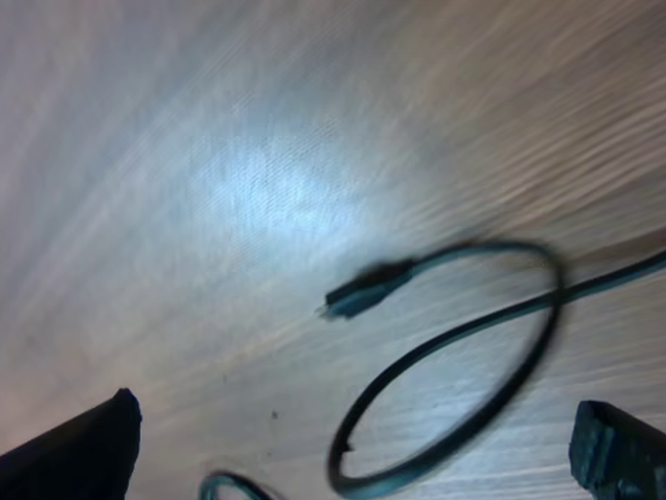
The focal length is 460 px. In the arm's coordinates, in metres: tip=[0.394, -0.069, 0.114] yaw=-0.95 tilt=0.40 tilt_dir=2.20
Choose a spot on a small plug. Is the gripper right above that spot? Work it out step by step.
Small plug: pixel (374, 283)
Spot straight below the gripper: (478, 222)
Offset right in the image ≈ -0.049 m
Offset up in the image ≈ -0.043 m
Image right, in the arm's axes = (cos(yaw), sin(yaw)) = (cos(-0.95), sin(-0.95)) = (0.582, -0.813)
Image up, in the arm's axes = (-sin(yaw), cos(yaw)) = (0.813, 0.582)
Move = offset right × image right + offset up × image up = -0.049 × (0.582, -0.813) + (-0.043) × (0.813, 0.582) = (-0.063, 0.015) m
New position = tip + move = (0.394, -0.069) + (-0.063, 0.015) = (0.331, -0.054) m
Length of the move = √((-0.063)² + 0.015²) = 0.065 m
Lined up (within 0.02 m)? 0.065 ≥ 0.02, so no
